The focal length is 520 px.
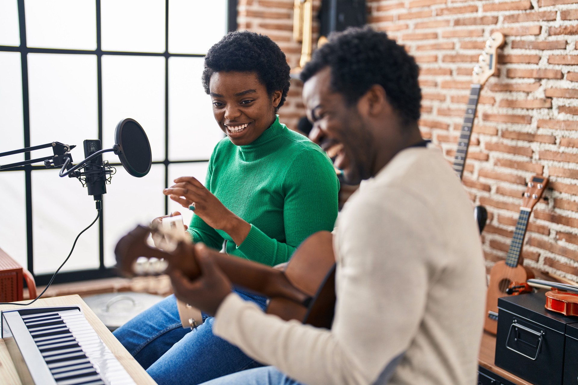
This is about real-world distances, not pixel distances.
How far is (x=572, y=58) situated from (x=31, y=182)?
2669 millimetres

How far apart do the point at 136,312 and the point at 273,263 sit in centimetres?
153

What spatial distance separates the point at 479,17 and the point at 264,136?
1.60 meters

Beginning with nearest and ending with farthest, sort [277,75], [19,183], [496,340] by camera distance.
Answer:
[277,75], [496,340], [19,183]

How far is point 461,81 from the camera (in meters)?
2.79

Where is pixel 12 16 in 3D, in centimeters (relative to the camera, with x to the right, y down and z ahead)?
(-139, -89, 262)

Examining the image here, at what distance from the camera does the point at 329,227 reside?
4.90ft

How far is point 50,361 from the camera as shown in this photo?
3.58 feet

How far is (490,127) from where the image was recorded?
2627mm

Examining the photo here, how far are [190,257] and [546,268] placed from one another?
6.84 ft

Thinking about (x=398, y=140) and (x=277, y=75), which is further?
(x=277, y=75)

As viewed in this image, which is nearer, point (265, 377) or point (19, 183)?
point (265, 377)

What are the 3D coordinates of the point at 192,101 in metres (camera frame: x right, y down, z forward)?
(-0.59, -0.55, 3.17)

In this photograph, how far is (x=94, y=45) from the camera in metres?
2.85

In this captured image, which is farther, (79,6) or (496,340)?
(79,6)

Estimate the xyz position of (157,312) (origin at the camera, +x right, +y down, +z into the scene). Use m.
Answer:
(-0.43, 0.39, 1.70)

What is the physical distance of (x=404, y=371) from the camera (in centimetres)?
84

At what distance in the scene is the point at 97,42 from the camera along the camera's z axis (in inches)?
112

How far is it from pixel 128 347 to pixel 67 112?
165 centimetres

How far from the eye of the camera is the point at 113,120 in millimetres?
2936

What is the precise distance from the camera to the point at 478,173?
8.91ft

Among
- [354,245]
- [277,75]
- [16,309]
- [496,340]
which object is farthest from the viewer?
[496,340]

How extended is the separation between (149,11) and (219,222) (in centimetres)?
200
